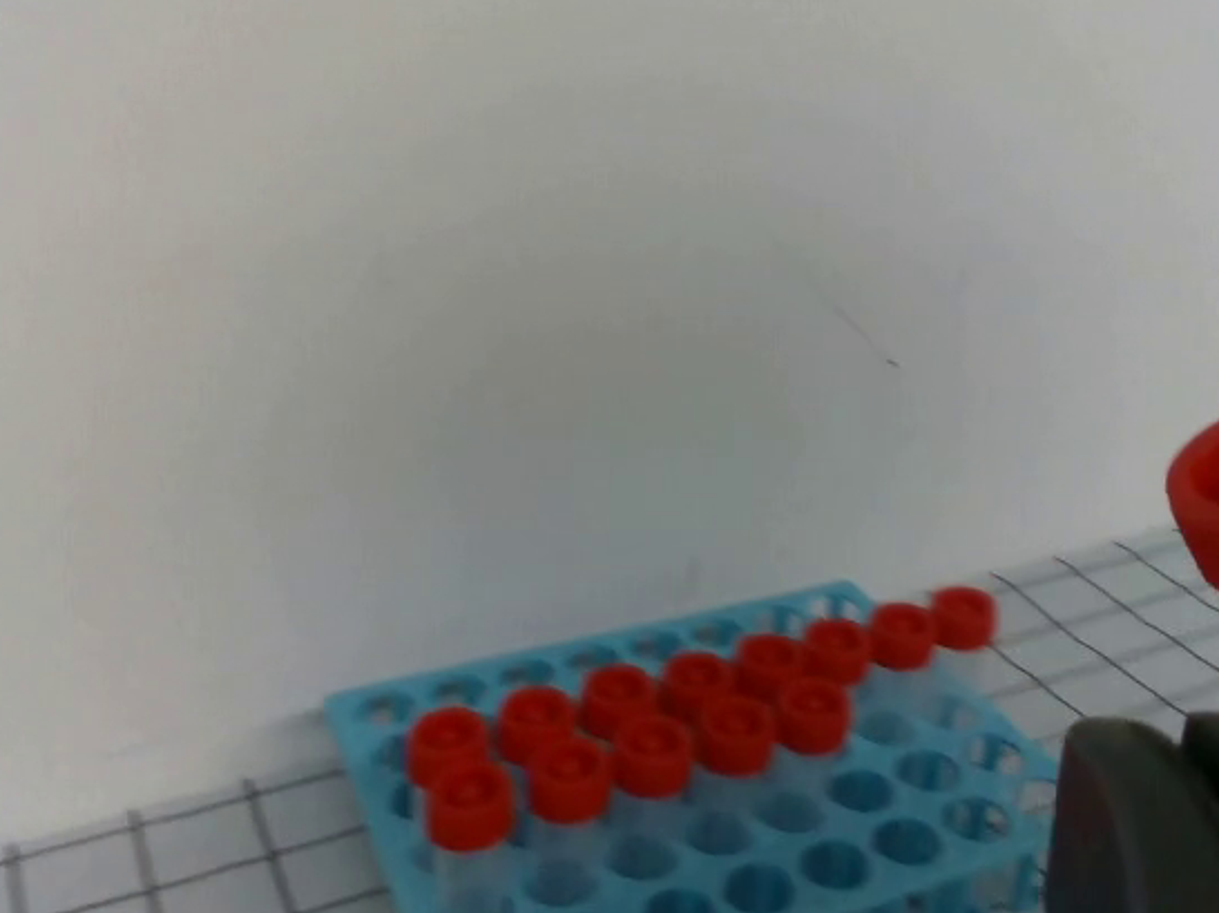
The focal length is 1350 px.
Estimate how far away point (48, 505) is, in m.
0.526
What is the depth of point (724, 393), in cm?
65.0
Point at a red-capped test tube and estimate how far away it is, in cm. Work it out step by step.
Position in the image: (469, 802)
Opposite edges: (434, 847), (507, 847)
Apparent size = 507 − 434 = 73 px
Real size ≈ 2.5 cm
Depth = focal length × real size / apparent size = 1350 × 2.5 / 73 = 46.2 cm
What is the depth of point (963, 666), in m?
0.559
